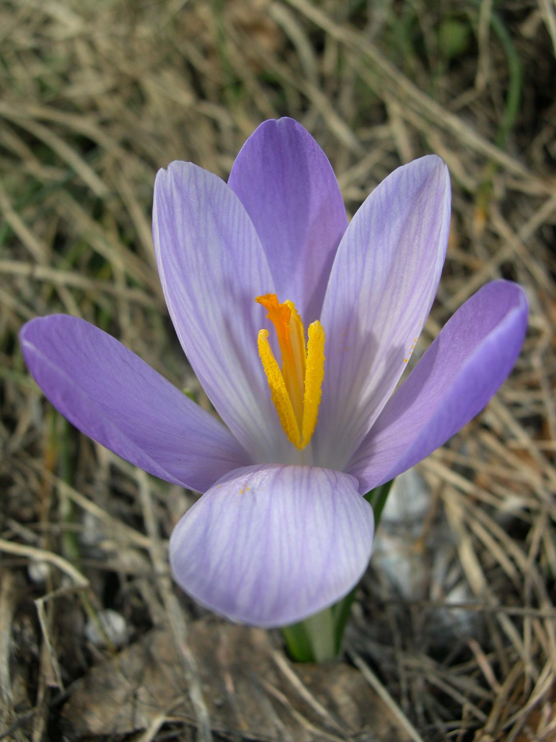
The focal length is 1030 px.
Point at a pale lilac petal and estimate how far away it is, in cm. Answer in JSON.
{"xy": [379, 300], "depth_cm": 13.9}
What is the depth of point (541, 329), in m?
0.20
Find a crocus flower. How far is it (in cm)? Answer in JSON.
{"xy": [295, 404], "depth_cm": 14.2}
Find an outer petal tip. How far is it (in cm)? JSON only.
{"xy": [126, 404], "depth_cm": 12.8}
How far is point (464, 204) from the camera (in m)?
0.21
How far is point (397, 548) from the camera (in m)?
0.17
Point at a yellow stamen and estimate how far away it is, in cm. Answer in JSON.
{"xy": [293, 368], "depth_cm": 13.9}
